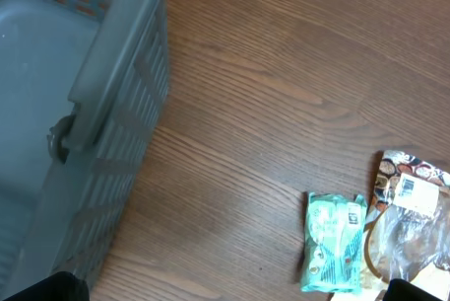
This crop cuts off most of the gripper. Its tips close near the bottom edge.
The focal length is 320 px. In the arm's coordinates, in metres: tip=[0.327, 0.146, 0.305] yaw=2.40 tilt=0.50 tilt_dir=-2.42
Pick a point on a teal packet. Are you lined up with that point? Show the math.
Teal packet: pixel (336, 213)
Where the gripper would land: (216, 214)
Gap right in the image: about 0.145 m
Gap up in the image: about 0.004 m
Image right, in the arm's axes = (cos(yaw), sin(yaw)) = (cos(2.40), sin(2.40)) = (-0.737, 0.675)
Image up, in the arm's axes = (-sin(yaw), cos(yaw)) = (-0.675, -0.737)
Move = gap right * image right + gap up * image up = 0.145 * (-0.737, 0.675) + 0.004 * (-0.675, -0.737) = (-0.110, 0.095) m
New position = tip + move = (0.327, 0.146) + (-0.110, 0.095) = (0.217, 0.241) m
Length of the move = sqrt((-0.110)^2 + 0.095^2) = 0.145 m
Lined up (within 0.02 m)? 0.145 >= 0.02, so no
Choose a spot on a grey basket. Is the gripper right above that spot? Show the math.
Grey basket: pixel (43, 72)
Where the gripper would land: (216, 214)
Gap right in the image: about -0.211 m
Gap up in the image: about 0.171 m
Image right, in the arm's axes = (cos(yaw), sin(yaw)) = (cos(2.40), sin(2.40)) = (-0.737, 0.675)
Image up, in the arm's axes = (-sin(yaw), cos(yaw)) = (-0.675, -0.737)
Move = gap right * image right + gap up * image up = -0.211 * (-0.737, 0.675) + 0.171 * (-0.675, -0.737) = (0.040, -0.268) m
New position = tip + move = (0.327, 0.146) + (0.040, -0.268) = (0.367, -0.122) m
Length of the move = sqrt(0.040^2 + (-0.268)^2) = 0.271 m
Lined up (within 0.02 m)? 0.271 >= 0.02, so no
